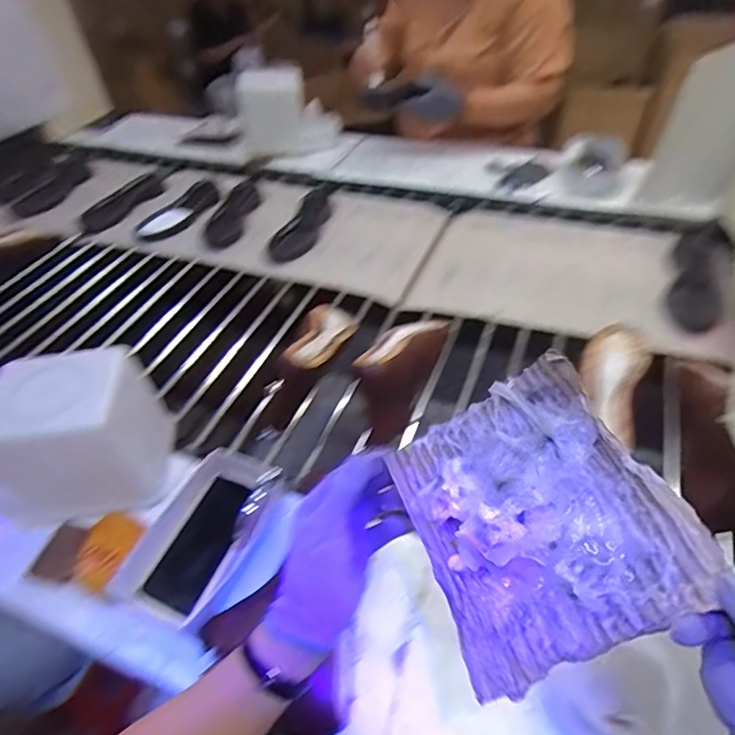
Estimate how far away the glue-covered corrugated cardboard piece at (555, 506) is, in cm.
30.5
